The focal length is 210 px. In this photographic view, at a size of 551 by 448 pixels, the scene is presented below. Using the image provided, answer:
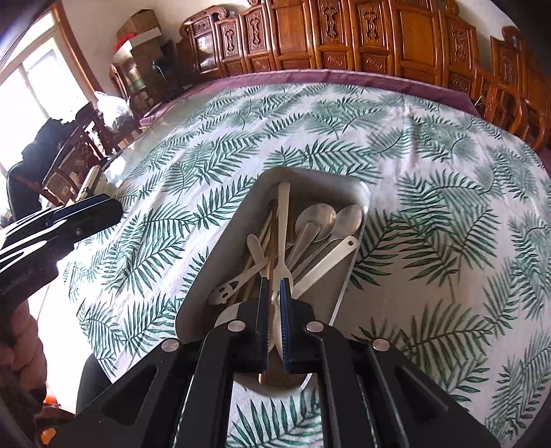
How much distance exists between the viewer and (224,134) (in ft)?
1.387

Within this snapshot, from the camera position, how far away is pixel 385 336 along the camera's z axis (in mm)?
162

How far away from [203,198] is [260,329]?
277mm

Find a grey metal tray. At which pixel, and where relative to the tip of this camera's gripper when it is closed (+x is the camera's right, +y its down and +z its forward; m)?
(220,255), offset (-0.053, -0.014, 0.072)

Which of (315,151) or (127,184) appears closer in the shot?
(315,151)

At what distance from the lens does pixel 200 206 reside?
31.0 centimetres

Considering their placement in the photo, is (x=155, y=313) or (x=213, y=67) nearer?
(x=155, y=313)

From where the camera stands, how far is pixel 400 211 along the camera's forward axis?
8.96 inches

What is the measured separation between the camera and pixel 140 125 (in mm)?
1235

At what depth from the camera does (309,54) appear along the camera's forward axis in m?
0.881

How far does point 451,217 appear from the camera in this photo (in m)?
0.203

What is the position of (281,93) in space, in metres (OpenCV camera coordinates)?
(0.019, -0.380, 0.493)

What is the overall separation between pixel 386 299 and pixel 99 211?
25.1 cm

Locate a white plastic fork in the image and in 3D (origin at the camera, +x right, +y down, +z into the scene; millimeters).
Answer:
(283, 214), at (10, -20, 229)

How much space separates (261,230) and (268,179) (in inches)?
2.36

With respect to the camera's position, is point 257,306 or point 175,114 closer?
point 257,306

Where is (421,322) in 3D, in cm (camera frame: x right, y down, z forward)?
(14.4, 8.7, 15.7)

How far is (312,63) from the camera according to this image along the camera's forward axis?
36.07 inches

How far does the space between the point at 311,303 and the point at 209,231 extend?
164 mm
